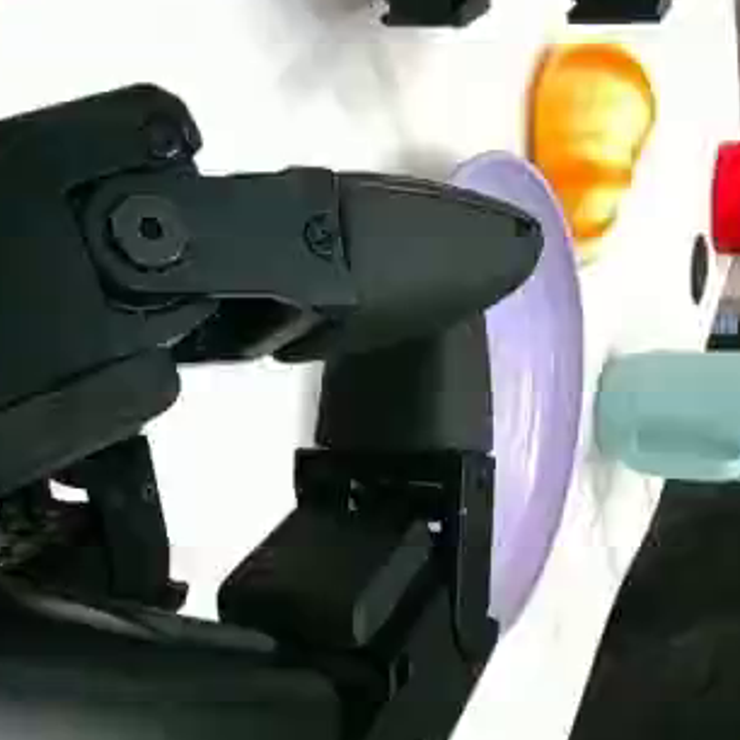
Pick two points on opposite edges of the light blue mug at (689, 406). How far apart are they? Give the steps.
Real size: about 7.6 cm
Endpoints: (689, 354), (689, 480)
Apparent size = 480 - 354 = 126 px
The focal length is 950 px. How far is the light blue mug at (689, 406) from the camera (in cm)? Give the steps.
Distance = focal length * real size / apparent size = 950 * 7.6 / 126 = 57.3 cm
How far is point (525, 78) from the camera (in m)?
0.430
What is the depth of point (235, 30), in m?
0.260
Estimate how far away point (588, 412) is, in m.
0.560
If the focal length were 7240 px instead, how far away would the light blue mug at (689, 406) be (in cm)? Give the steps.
Distance = focal length * real size / apparent size = 7240 * 7.6 / 126 = 436.7 cm
